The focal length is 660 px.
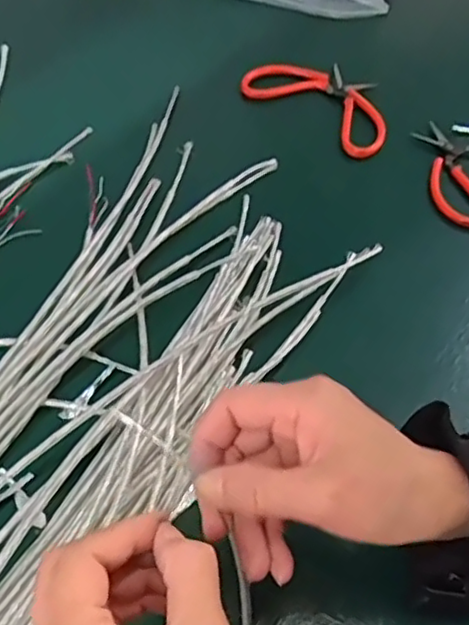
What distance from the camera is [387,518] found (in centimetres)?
26.0

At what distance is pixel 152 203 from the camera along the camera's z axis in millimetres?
506

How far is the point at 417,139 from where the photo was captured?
1.805 ft

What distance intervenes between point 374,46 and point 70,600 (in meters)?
0.624

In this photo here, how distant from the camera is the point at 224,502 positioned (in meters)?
0.274

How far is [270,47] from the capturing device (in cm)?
67.8

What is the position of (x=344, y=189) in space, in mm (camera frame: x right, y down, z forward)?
(89, -95, 529)

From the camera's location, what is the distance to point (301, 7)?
2.126 ft

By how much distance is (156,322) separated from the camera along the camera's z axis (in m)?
0.431

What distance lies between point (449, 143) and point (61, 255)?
1.047ft

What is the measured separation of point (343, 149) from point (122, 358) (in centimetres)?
26.0

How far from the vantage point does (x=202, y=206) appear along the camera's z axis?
0.500 m

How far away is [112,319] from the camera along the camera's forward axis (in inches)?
17.06

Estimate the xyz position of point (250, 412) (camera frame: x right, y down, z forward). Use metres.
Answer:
(0.008, 0.045, 0.284)

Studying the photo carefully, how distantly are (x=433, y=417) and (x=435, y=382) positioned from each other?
0.115 m

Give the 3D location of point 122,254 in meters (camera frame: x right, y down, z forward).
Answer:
(-0.078, -0.039, 0.487)

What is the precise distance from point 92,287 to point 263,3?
13.95 inches

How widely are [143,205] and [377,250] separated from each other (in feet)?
0.581
